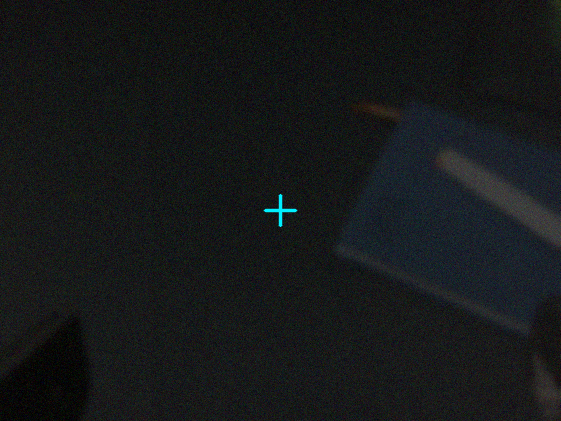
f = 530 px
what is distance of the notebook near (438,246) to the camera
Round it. approximately 37 cm
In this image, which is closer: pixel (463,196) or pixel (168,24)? pixel (463,196)
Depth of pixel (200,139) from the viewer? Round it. approximately 45 cm
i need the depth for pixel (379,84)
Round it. approximately 48 cm
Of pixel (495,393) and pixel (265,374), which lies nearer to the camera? pixel (495,393)
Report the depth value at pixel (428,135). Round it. approximately 43 cm
